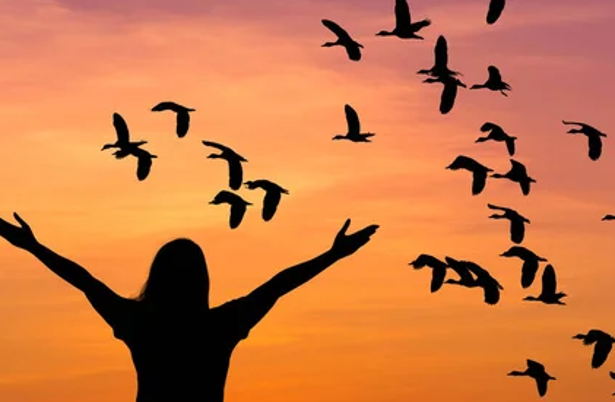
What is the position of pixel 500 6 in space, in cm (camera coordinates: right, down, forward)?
(378, -380, 2827)

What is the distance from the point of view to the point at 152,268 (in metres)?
13.9

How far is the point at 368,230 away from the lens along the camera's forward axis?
51.3ft

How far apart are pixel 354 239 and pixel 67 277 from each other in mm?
3191

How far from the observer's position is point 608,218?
30.1 meters

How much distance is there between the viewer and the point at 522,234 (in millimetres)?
29769

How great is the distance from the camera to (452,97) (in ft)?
92.2

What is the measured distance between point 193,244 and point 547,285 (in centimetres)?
1603

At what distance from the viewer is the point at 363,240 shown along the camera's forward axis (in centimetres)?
1546

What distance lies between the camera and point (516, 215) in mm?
29808

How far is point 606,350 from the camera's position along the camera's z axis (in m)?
27.9

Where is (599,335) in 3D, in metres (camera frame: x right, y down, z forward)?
(5.66, 2.61, 27.87)

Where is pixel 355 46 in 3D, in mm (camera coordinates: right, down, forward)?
(899, -2888, 26923)

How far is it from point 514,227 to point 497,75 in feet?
10.7

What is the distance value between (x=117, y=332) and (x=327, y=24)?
45.5ft

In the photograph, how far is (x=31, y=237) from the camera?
14196mm
